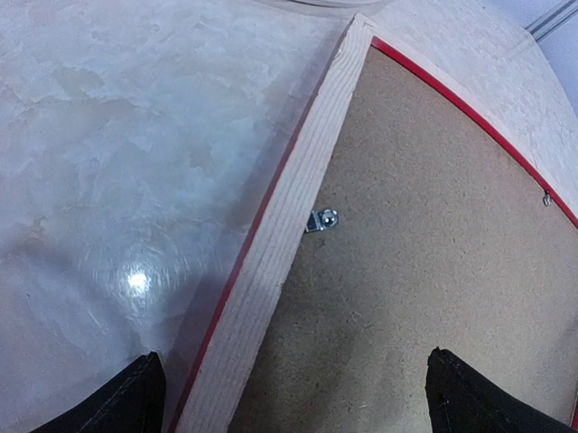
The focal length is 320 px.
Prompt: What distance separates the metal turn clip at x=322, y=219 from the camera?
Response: 12.7 cm.

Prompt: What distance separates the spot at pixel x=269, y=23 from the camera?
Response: 16.1 cm.

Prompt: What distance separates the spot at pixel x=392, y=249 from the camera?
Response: 13.7 cm.

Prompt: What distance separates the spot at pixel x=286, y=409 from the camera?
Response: 10.4 cm.

